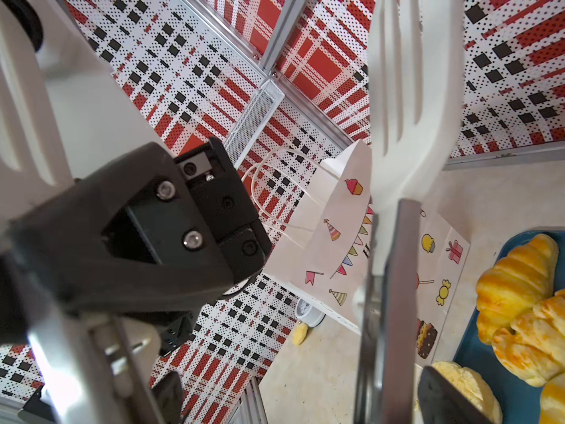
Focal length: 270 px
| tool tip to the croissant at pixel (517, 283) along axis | 20 cm. |
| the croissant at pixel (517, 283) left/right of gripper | Right. |
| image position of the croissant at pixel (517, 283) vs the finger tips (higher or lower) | Higher. |
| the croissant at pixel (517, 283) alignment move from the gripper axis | Right by 27 cm and down by 11 cm. |
